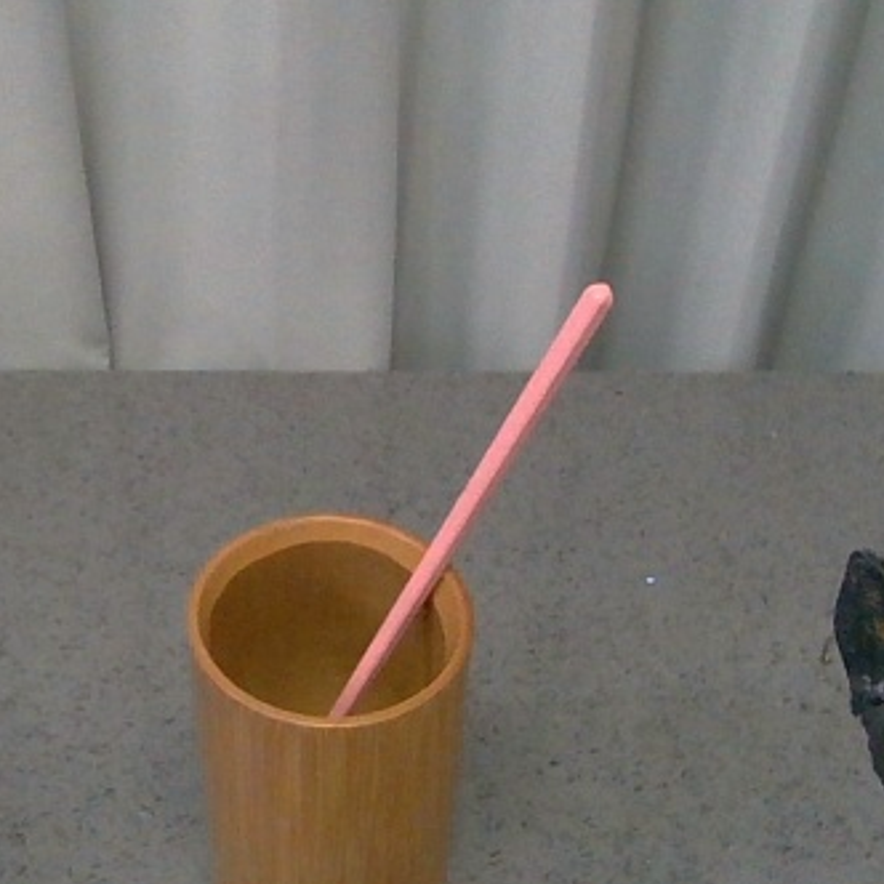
In the photo, does the thin salmon-pink chopstick appear to the left of the hand?
=> Nope.
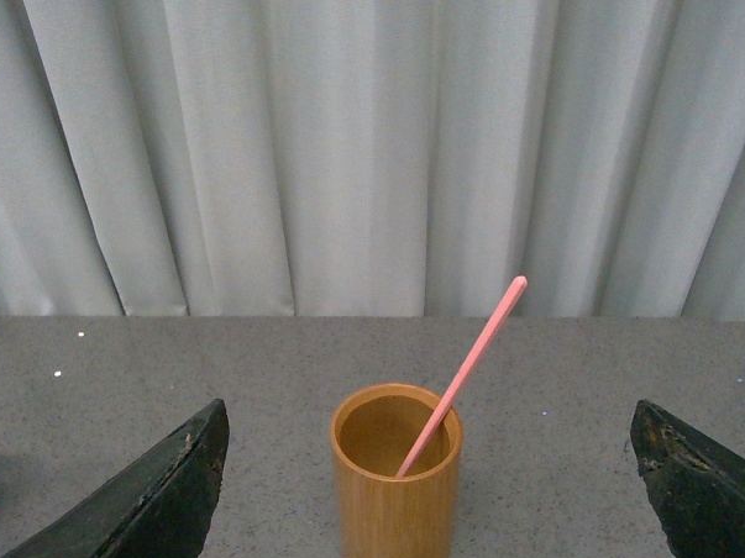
In the photo, does the thin salmon-pink chopstick appear to the left of the hand?
=> Nope.
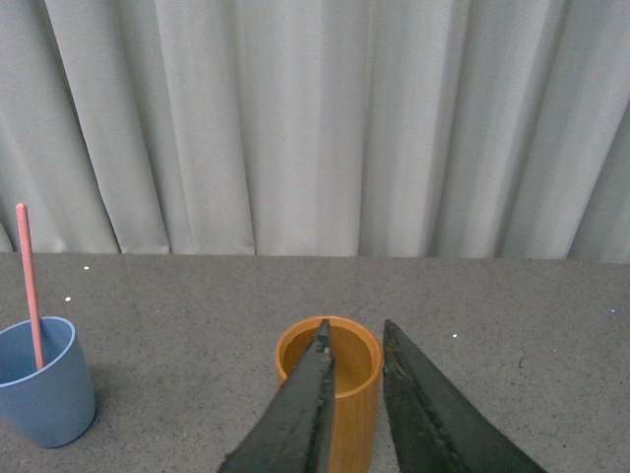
In the photo, does the thin salmon-pink chopstick appear to the left of the hand?
=> Yep.
